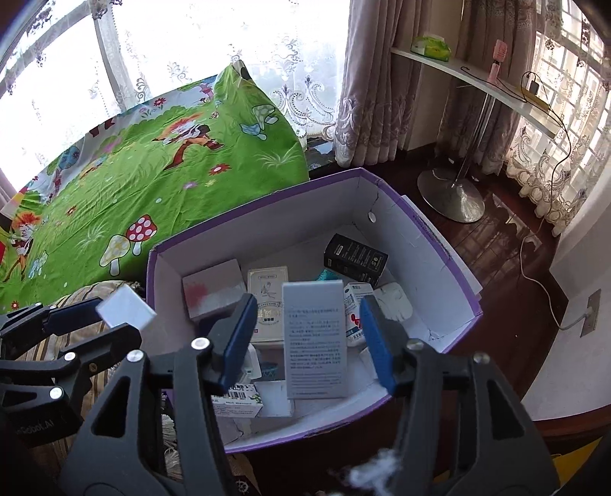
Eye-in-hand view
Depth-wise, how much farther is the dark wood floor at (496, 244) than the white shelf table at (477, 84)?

approximately 51.0 cm

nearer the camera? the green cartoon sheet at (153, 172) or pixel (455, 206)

the green cartoon sheet at (153, 172)

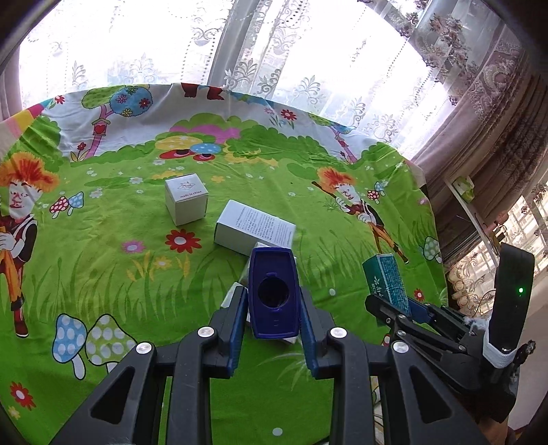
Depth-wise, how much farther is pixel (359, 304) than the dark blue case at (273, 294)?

approximately 14.5 cm

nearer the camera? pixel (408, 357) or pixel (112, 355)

pixel (408, 357)

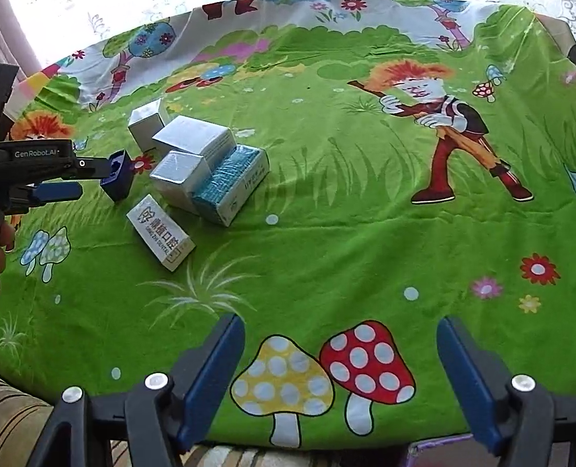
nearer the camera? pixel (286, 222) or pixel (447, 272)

pixel (447, 272)

